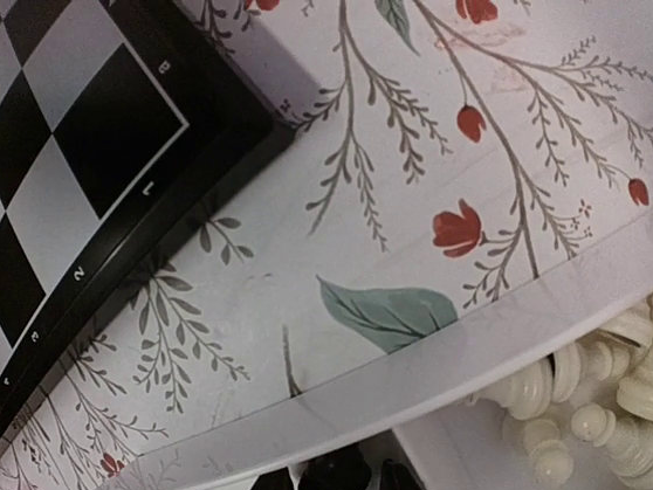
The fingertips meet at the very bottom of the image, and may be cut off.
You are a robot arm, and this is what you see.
**Across and up/down, how far is the black pawn seen at x=335, y=480 from where the TCP is pointing?**
0.0 cm right; 0.3 cm up

**how to center the jaws on the board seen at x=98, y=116? left or right, up or down, how much
(A) 5.7 cm left; 8.8 cm down
(B) 5.7 cm right; 8.8 cm up
(C) 5.7 cm right; 8.8 cm down
(D) 5.7 cm left; 8.8 cm up**
D

**Work out how far the black pawn seen at x=335, y=480 is from the camera's viewpoint.
(A) 91.5 cm
(B) 19.5 cm
(C) 9.0 cm
(D) 42.3 cm**
C

